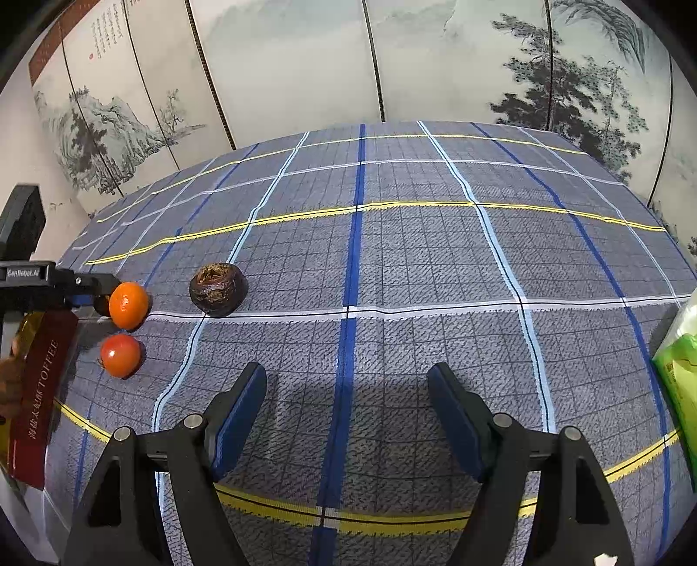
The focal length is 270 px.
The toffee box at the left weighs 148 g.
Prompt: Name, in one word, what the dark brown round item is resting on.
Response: Cloth

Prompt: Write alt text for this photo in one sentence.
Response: A gripper reaches over a blue-grey checked cloth holding a few small round items, with a painted landscape screen behind.

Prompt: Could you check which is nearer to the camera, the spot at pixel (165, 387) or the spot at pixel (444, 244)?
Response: The spot at pixel (165, 387)

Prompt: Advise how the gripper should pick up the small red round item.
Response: Close the fingers gently around its sides so that it isn't squashed.

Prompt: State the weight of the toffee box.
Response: The toffee box weighs 148 g.

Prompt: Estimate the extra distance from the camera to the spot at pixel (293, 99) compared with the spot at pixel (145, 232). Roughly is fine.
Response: About 14 inches

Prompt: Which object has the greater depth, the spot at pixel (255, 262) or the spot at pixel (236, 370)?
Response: The spot at pixel (255, 262)

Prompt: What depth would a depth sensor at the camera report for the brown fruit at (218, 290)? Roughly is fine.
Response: About 6 inches

